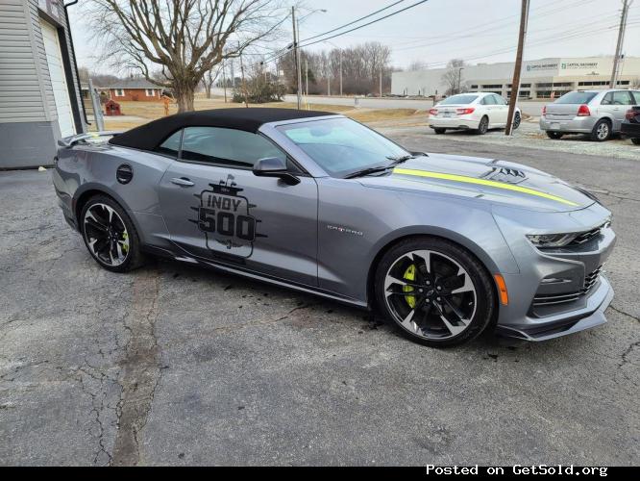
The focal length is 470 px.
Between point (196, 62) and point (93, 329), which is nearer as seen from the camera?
point (93, 329)

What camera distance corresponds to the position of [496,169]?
11.3 ft

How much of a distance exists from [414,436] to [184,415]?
44.8 inches

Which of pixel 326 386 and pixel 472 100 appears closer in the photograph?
pixel 326 386

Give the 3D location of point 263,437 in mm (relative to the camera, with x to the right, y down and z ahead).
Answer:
(-263, 921, 2193)

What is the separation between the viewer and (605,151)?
1183 centimetres

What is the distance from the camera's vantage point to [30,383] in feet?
8.61

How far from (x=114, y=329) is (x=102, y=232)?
1310mm

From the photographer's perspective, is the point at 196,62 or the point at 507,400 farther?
the point at 196,62

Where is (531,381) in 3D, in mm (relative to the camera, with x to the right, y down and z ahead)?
(1179, 783, 2605)

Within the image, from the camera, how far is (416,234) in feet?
9.11

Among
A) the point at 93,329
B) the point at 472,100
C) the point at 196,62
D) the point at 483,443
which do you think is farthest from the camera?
the point at 196,62

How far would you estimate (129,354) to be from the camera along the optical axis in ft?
9.55

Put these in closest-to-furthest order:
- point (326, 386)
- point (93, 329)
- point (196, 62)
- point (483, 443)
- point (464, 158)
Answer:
point (483, 443), point (326, 386), point (93, 329), point (464, 158), point (196, 62)

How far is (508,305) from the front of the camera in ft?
8.55

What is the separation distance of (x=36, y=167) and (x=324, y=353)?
392 inches

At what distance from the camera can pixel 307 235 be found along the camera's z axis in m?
3.14

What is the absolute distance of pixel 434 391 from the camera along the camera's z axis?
8.30ft

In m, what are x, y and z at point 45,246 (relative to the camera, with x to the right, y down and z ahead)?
(-2.97, 0.07, 5.07)

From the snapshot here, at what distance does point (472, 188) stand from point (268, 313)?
5.46ft

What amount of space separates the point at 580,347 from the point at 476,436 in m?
1.18

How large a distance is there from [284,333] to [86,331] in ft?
4.47

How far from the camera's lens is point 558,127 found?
46.9 feet
